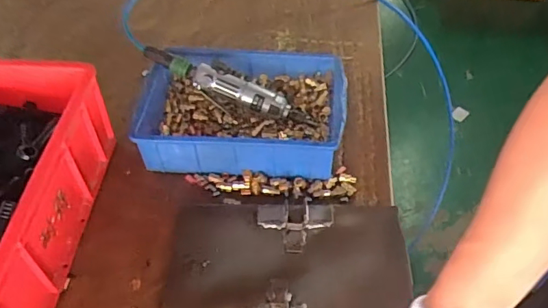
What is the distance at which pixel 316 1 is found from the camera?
0.980 m

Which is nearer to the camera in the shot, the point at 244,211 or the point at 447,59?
the point at 244,211

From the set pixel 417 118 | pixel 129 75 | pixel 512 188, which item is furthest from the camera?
pixel 417 118

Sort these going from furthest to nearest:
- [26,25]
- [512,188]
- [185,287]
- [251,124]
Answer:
[26,25] > [251,124] > [185,287] > [512,188]

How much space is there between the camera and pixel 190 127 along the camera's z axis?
77.9 cm

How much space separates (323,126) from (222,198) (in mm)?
190

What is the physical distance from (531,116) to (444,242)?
1.218 m

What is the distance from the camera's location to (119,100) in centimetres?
87.2

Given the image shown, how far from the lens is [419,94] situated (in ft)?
6.285

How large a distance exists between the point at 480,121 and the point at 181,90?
1.403 metres

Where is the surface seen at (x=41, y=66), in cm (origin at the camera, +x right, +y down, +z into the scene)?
(-32.3, -12.1, 68.2)

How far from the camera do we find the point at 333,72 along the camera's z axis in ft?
2.550

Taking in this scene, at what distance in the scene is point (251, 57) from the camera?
2.607 ft

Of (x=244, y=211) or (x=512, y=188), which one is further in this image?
(x=244, y=211)

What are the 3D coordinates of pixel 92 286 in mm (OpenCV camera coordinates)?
(-230, 168, 622)

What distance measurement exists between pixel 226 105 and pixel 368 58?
30.0cm

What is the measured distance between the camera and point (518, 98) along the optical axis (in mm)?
1844

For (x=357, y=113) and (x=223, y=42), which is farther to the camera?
(x=223, y=42)

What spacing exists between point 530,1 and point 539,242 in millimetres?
2177

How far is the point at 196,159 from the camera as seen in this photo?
0.703 metres

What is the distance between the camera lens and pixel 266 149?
0.670 meters

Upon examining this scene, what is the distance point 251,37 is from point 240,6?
0.072 meters

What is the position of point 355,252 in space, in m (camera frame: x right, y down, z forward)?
(0.106, 0.128, 0.636)
